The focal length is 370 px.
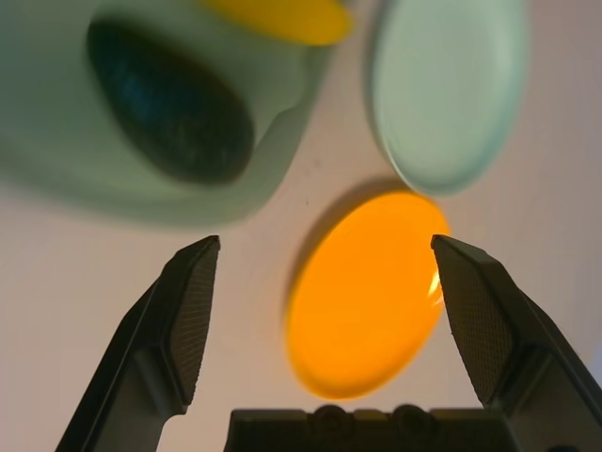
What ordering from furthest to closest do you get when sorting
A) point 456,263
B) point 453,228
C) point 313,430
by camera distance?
1. point 453,228
2. point 456,263
3. point 313,430

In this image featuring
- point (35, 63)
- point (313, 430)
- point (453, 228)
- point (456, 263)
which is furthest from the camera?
point (453, 228)

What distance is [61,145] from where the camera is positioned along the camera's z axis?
0.186 m

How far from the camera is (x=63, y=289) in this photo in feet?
0.687

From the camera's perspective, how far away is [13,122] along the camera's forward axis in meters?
0.173

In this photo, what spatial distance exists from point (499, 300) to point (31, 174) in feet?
0.691

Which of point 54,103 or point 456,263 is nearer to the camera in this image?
point 456,263

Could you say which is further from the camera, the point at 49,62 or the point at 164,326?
the point at 49,62

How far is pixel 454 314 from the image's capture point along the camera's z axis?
0.354ft

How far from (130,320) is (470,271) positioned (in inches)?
3.36

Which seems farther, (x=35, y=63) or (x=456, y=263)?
(x=35, y=63)

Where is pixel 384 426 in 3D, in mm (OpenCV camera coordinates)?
(15, 34, 62)

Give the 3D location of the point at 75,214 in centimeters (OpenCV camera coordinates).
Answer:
(-12.0, -0.6, 20.0)

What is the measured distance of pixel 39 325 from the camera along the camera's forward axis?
0.209 meters

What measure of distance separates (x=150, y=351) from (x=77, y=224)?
0.158m

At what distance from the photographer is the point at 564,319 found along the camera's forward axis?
622 mm

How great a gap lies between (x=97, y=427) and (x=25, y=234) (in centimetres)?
17.2

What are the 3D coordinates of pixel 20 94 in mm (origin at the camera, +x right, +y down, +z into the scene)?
(-129, -61, 171)

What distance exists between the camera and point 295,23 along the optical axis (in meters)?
0.210

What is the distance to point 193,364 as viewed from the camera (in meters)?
0.094

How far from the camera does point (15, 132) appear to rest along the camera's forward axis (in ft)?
0.575

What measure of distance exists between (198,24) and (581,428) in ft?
0.738
